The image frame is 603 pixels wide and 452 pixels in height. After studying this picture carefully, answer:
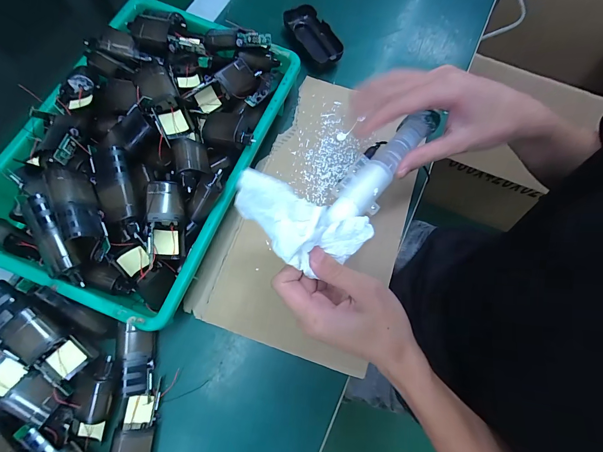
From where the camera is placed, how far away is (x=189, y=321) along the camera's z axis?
0.348 m

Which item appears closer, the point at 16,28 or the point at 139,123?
the point at 139,123

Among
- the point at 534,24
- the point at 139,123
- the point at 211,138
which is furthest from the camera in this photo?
the point at 534,24

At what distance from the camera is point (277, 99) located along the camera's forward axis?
373mm

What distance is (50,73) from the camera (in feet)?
2.925

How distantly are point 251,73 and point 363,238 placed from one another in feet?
0.835

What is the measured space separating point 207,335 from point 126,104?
27.5 centimetres

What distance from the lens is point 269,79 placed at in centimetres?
38.3

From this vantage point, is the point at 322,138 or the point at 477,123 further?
the point at 322,138

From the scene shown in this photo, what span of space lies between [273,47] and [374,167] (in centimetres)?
23.2

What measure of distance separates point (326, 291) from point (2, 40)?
1.090 metres

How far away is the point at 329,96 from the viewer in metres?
0.446

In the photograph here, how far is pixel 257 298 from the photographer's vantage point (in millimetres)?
356

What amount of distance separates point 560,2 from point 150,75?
3.326 ft

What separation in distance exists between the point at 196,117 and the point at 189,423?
33.9 centimetres

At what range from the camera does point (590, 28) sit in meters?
0.782

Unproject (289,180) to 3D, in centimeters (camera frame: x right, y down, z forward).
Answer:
(-1.6, -6.1, 40.8)

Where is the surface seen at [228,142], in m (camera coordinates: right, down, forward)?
(-0.081, -0.094, 0.340)

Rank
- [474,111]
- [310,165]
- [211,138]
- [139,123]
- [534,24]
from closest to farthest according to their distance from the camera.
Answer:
[474,111], [139,123], [211,138], [310,165], [534,24]

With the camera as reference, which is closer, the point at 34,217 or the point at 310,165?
the point at 34,217

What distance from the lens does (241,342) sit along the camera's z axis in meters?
0.345

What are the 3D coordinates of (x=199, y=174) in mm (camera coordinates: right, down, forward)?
(-104, -53, 314)

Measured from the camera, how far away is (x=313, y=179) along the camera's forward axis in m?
0.406
